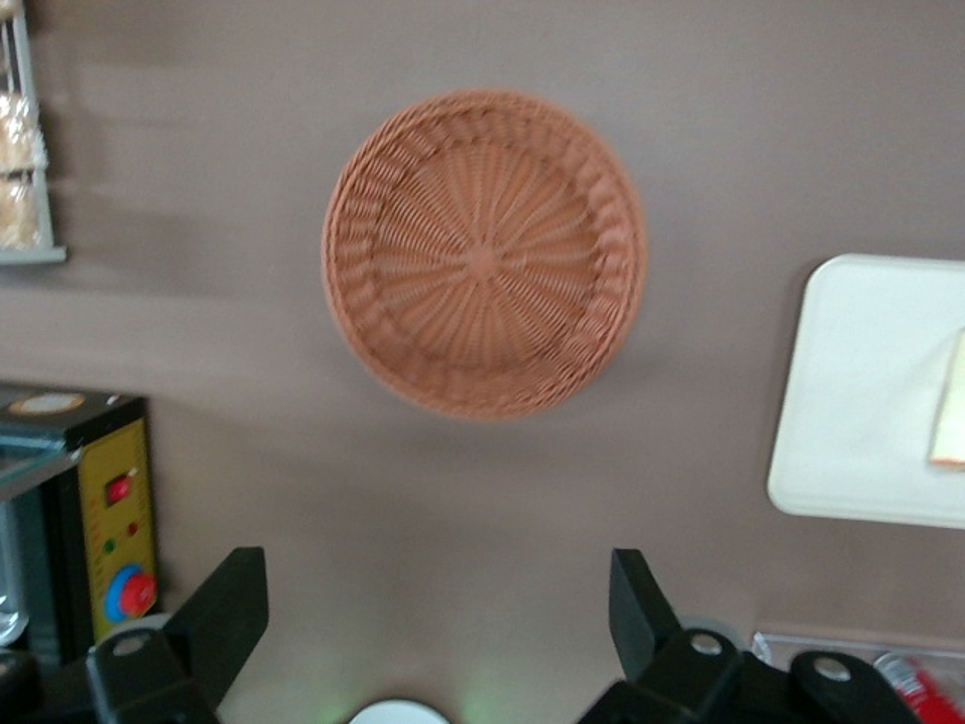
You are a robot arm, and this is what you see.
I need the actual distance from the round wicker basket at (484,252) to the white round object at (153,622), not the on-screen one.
57.4 cm
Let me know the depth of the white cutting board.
57.3 cm
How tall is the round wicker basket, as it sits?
5.8 cm
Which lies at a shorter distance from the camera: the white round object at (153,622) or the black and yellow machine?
the black and yellow machine
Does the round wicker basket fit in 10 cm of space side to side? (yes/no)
no
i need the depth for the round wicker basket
56.7 cm
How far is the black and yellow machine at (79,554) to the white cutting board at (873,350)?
79.6 cm
